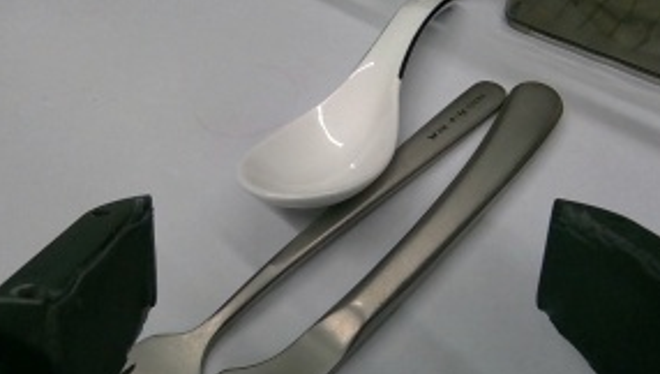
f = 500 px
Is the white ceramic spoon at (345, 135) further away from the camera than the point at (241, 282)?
yes
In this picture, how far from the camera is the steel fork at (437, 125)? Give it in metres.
about 0.17 m
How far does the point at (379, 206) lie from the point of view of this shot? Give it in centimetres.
about 15 cm
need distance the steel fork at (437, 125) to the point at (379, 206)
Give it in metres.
about 0.04 m
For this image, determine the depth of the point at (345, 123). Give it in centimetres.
about 16 cm
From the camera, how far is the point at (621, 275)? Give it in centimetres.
about 8 cm
